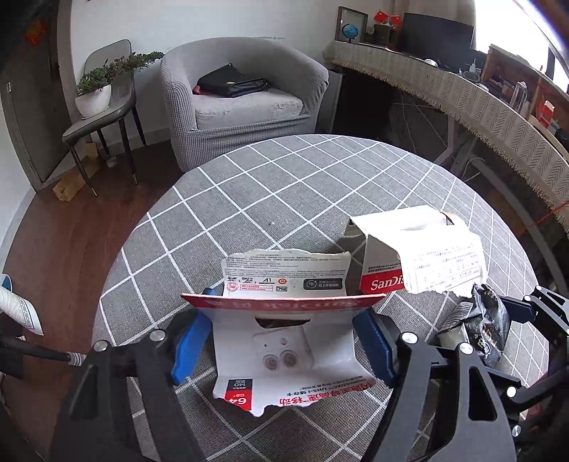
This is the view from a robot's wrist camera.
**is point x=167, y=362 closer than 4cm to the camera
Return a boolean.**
False

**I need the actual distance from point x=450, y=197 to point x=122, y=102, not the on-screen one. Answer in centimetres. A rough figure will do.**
130cm

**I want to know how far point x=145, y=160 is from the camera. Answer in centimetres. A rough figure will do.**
111cm

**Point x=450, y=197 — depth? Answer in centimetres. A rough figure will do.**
21cm

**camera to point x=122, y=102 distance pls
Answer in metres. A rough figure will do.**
0.72m

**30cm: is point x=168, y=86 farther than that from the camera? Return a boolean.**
True

